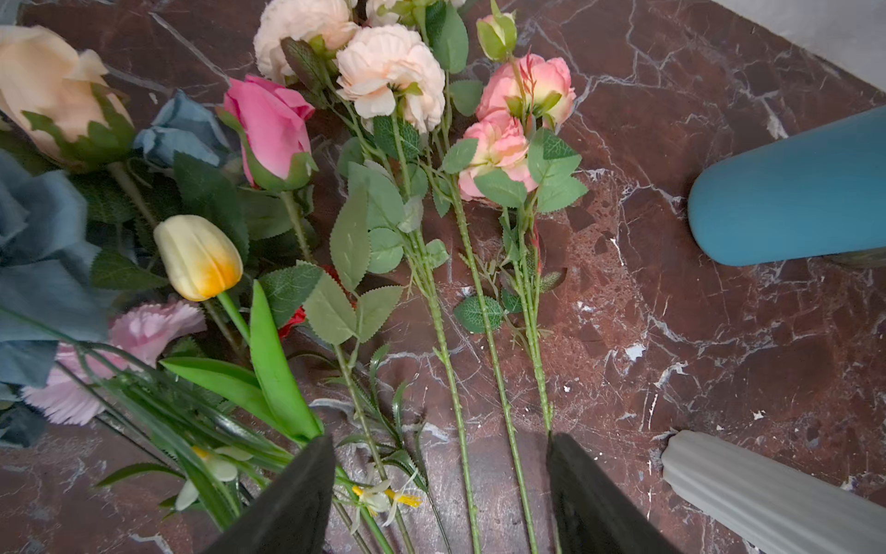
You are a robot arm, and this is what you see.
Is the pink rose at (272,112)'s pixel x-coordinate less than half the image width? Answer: Yes
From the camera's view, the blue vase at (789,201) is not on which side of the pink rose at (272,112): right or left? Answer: Left
